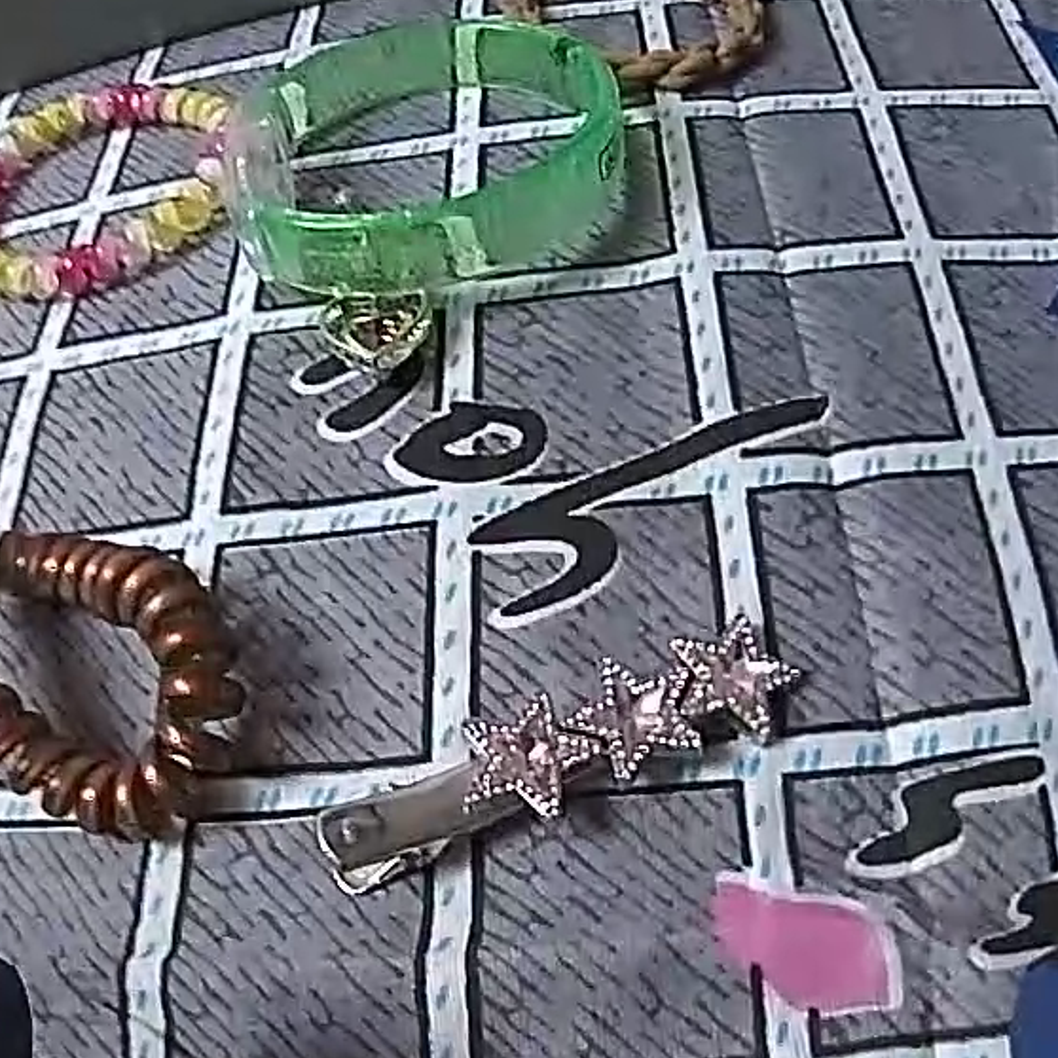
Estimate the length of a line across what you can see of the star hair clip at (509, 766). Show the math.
True span ~ 6.3 cm
Endpoints: (318, 843), (779, 659)
Span in pixels = sqrt((779 - 318)**2 + (843 - 659)**2) = 496 px
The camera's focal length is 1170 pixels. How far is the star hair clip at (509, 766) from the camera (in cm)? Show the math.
Depth = focal length * true span / span in pixels = 1170 * 6.3 / 496 = 14.9 cm
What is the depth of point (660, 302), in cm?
18.2
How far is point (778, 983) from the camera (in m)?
0.128
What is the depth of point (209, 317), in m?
0.195
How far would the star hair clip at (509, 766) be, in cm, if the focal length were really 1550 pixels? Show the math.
Depth = focal length * true span / span in pixels = 1550 * 6.3 / 496 = 19.7 cm
